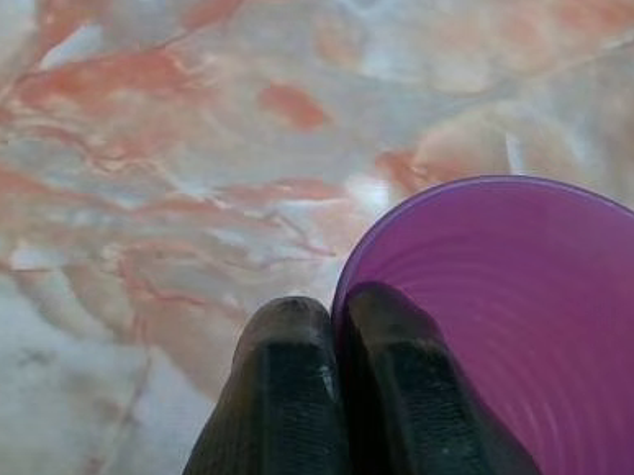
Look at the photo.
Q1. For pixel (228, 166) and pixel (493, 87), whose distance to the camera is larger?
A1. pixel (493, 87)

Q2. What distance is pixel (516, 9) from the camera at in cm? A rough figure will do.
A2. 32

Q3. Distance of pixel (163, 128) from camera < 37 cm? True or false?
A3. true

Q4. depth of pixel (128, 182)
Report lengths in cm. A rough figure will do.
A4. 21

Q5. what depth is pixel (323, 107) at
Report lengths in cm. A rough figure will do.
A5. 25

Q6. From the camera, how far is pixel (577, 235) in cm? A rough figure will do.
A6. 12

